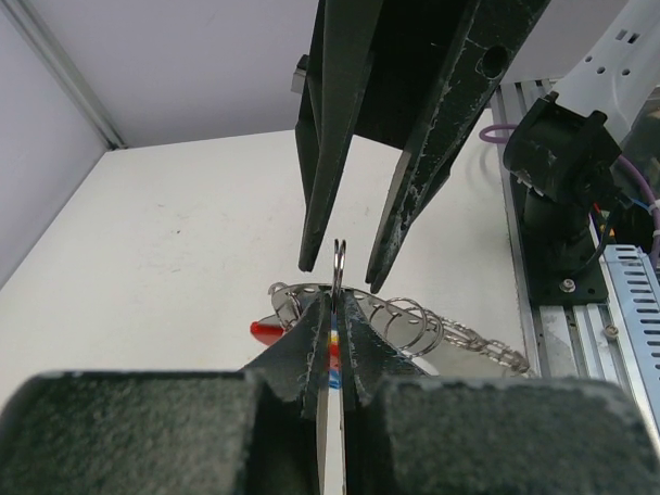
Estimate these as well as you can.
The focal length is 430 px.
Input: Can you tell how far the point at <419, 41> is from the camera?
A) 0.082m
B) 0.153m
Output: B
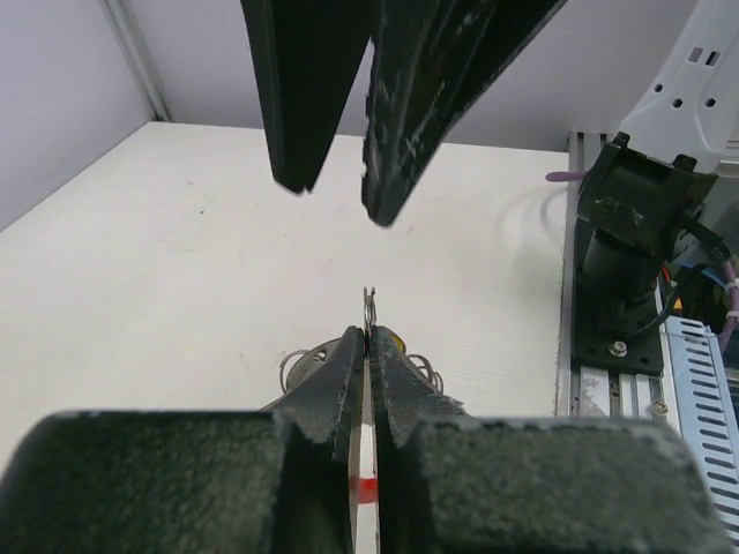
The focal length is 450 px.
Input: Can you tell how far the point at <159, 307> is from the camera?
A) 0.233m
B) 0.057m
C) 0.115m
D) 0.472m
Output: D
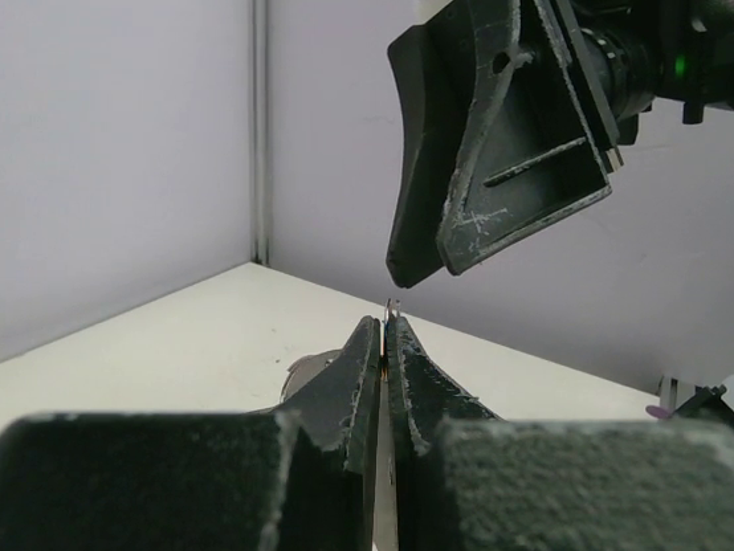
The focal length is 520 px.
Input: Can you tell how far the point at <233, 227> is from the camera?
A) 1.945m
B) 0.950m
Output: B
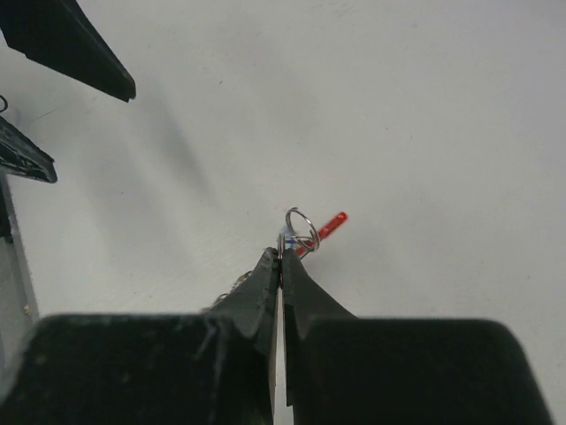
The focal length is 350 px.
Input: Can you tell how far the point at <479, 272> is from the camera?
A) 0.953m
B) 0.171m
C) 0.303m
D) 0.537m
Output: C
